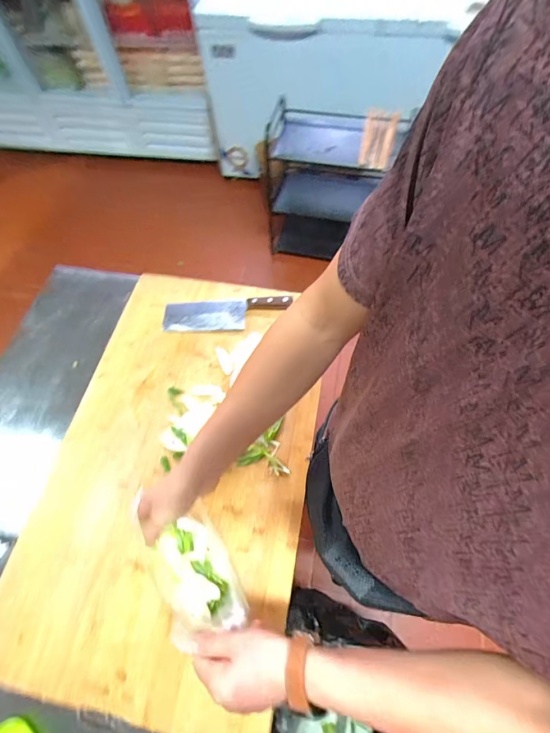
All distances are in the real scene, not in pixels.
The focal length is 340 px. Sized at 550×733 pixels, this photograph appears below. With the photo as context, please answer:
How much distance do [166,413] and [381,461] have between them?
1.747ft

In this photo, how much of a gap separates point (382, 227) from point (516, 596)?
0.949ft

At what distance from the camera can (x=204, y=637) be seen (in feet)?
1.393

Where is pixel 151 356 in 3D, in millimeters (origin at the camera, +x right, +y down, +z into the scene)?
(-294, -24, 821)

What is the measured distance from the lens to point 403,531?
332 mm

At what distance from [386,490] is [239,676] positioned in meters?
0.263

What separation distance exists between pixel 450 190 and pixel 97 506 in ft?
2.493

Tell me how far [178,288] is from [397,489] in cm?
75.0

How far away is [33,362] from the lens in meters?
0.840

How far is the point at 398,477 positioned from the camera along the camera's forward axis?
0.327m

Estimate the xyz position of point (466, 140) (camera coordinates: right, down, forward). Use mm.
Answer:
(108, -128, 195)

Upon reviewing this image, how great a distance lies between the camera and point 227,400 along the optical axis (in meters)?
0.440

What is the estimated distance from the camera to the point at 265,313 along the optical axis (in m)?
0.861

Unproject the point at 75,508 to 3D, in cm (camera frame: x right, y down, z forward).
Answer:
(-39.3, 28.1, 68.1)

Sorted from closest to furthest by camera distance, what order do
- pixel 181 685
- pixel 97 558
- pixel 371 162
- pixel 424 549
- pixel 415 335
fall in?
pixel 415 335, pixel 424 549, pixel 181 685, pixel 97 558, pixel 371 162

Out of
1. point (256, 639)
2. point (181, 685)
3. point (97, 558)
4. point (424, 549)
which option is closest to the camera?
point (424, 549)

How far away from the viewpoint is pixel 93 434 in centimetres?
73.8

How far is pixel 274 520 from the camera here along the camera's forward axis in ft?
2.145

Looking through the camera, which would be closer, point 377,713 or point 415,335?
point 415,335

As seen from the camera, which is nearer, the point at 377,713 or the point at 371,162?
the point at 377,713

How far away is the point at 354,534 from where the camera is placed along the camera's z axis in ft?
1.362

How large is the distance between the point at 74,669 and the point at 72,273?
0.927 m
